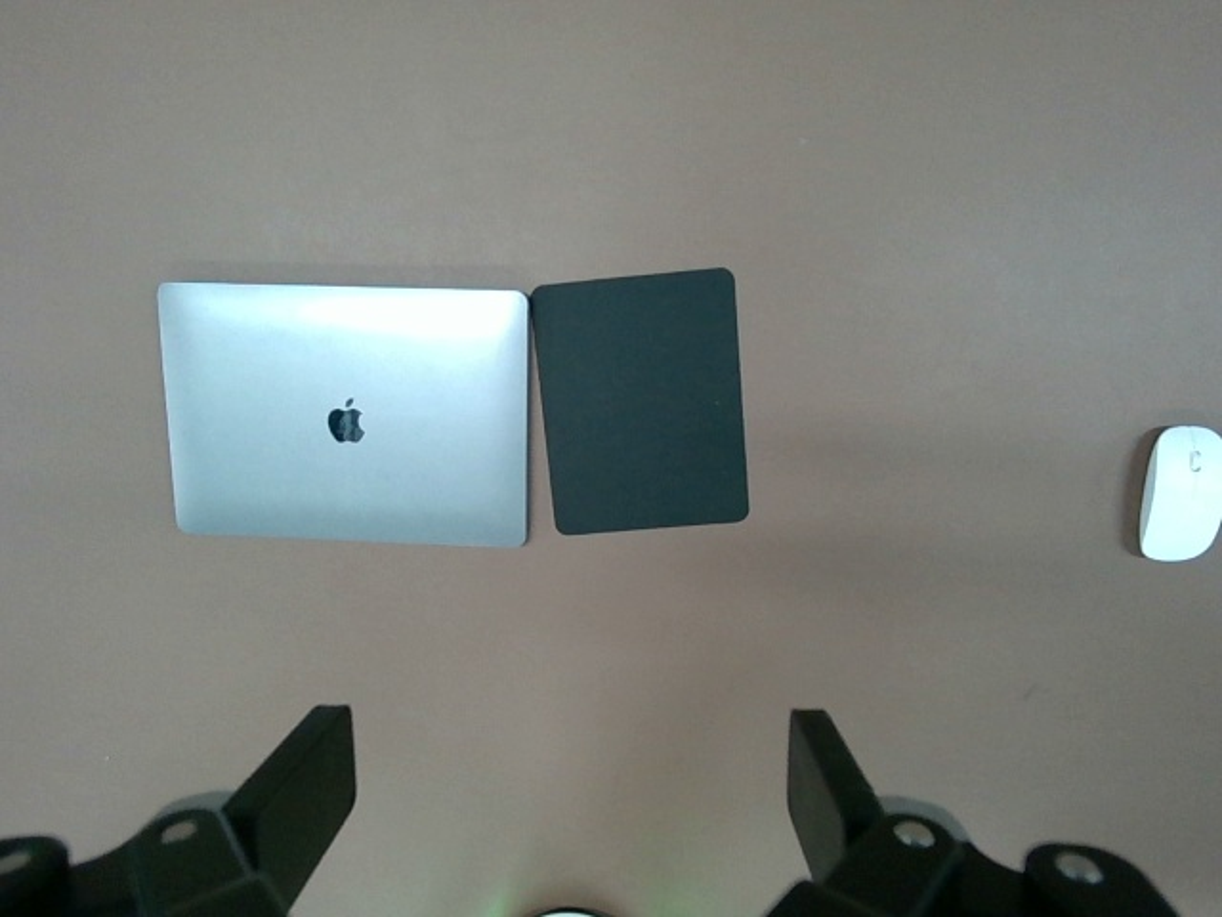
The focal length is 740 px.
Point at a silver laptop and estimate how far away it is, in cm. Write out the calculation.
Location: (337, 411)
Edge pixels: (169, 409), (528, 419)
Span in pixels = sqrt((528 - 169)**2 + (419 - 409)**2) = 359 px
True span ~ 30.3 cm
Distance = focal length * true span / span in pixels = 740 * 30.3 / 359 = 62.5 cm
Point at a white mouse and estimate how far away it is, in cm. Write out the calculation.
Location: (1180, 501)
Edge pixels: (1180, 426), (1180, 560)
Span in pixels = 560 - 426 = 134 px
True span ~ 11.2 cm
Distance = focal length * true span / span in pixels = 740 * 11.2 / 134 = 61.9 cm
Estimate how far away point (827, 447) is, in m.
0.61
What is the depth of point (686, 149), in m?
0.57
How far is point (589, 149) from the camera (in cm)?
57.6
